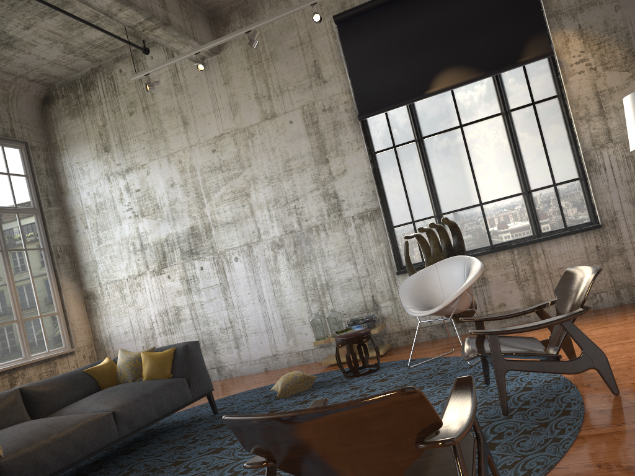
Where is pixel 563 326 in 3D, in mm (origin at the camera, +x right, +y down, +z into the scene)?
(1597, 463, 3570)

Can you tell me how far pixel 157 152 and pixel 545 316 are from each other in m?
6.29

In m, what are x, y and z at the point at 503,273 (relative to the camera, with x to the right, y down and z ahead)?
(2.32, 0.22, 6.87)

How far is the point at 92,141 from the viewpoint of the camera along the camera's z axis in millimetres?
8848

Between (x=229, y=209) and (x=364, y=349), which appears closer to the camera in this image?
(x=364, y=349)

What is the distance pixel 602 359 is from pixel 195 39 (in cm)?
634

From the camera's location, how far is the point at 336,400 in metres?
5.14

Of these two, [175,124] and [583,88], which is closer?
[583,88]

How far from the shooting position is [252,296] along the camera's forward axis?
803 cm

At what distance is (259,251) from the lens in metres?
7.96

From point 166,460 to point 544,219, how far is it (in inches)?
201

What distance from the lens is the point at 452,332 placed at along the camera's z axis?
7113mm

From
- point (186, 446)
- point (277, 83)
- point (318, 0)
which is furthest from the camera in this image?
point (277, 83)

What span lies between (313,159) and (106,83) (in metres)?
3.72

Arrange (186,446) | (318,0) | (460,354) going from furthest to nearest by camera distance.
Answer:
(318,0) > (460,354) > (186,446)

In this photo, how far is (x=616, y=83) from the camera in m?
6.37

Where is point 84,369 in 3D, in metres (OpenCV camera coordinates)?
(-2.37, 1.16, 5.60)

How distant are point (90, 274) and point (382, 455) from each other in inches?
321

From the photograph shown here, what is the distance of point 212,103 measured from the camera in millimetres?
8107

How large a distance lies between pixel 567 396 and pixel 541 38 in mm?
4694

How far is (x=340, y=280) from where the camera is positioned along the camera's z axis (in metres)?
7.58

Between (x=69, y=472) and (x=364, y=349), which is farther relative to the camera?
(x=364, y=349)

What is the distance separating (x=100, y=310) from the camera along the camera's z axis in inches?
352
